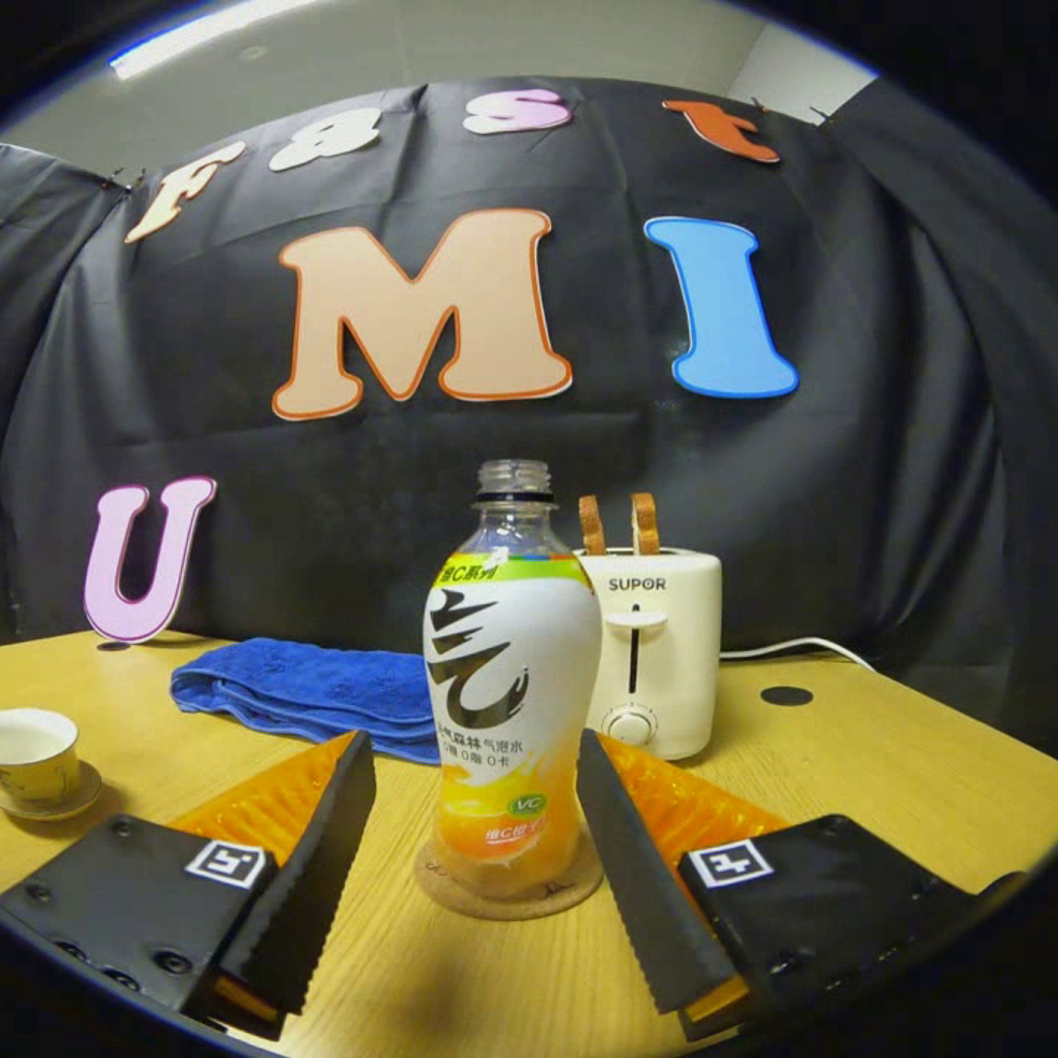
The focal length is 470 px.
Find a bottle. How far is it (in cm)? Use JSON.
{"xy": [515, 619], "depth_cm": 14.1}
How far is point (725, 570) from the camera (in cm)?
50.3
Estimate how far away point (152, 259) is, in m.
0.614
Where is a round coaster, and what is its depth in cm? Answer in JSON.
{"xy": [560, 894], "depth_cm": 16.5}
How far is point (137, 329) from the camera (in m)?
0.624
